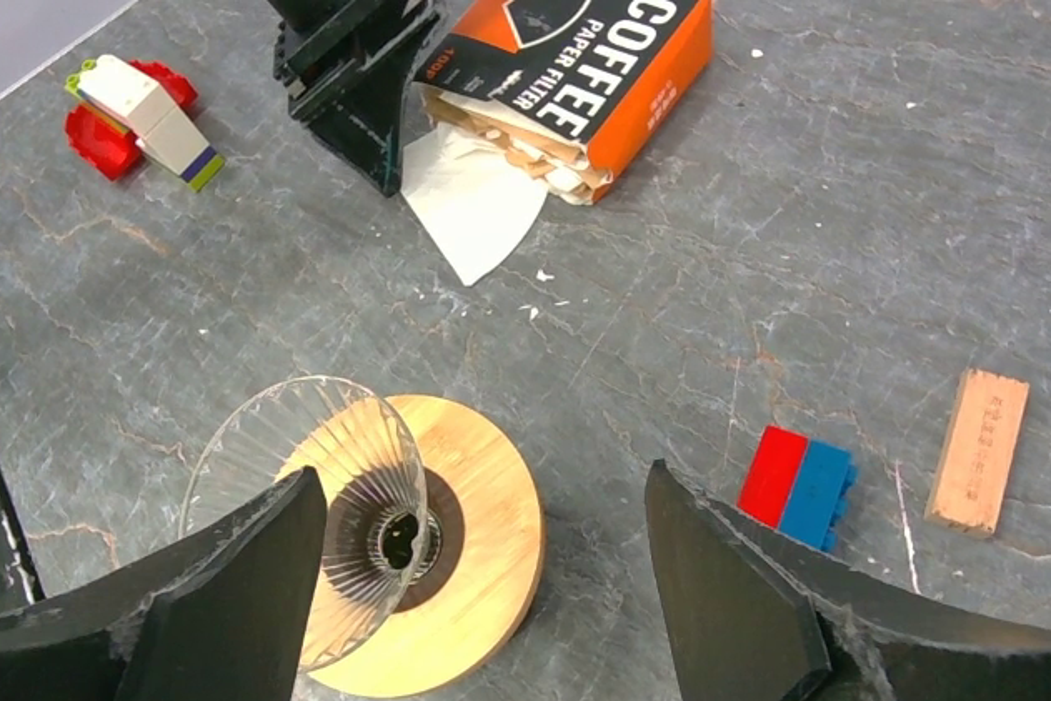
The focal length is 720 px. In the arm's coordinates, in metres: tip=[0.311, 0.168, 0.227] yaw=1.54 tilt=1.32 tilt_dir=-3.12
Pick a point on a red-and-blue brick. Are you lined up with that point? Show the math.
Red-and-blue brick: pixel (801, 475)
Going straight down, the gripper lands at: (589, 622)
Gap right in the picture ~ 0.100 m
Gap up in the picture ~ 0.055 m
Picture right, in the arm's axes = (cos(yaw), sin(yaw)) = (cos(1.54), sin(1.54)) = (0.031, 1.000)
Picture up, in the arm's axes = (-sin(yaw), cos(yaw)) = (-1.000, 0.031)
Move = gap right * picture right + gap up * picture up = 0.100 * (0.031, 1.000) + 0.055 * (-1.000, 0.031) = (-0.052, 0.102) m
New position = tip + move = (0.311, 0.168) + (-0.052, 0.102) = (0.259, 0.270) m
Distance to move = sqrt((-0.052)**2 + 0.102**2) = 0.114 m
Lined up (within 0.02 m)? 0.114 >= 0.02, so no
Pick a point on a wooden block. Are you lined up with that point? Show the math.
Wooden block: pixel (981, 433)
Going straight down, the gripper lands at: (589, 622)
Gap right in the picture ~ 0.182 m
Gap up in the picture ~ 0.074 m
Picture right, in the arm's axes = (cos(yaw), sin(yaw)) = (cos(1.54), sin(1.54)) = (0.031, 1.000)
Picture up, in the arm's axes = (-sin(yaw), cos(yaw)) = (-1.000, 0.031)
Move = gap right * picture right + gap up * picture up = 0.182 * (0.031, 1.000) + 0.074 * (-1.000, 0.031) = (-0.068, 0.184) m
New position = tip + move = (0.311, 0.168) + (-0.068, 0.184) = (0.243, 0.352) m
Distance to move = sqrt((-0.068)**2 + 0.184**2) = 0.196 m
Lined up (within 0.02 m)? 0.196 >= 0.02, so no
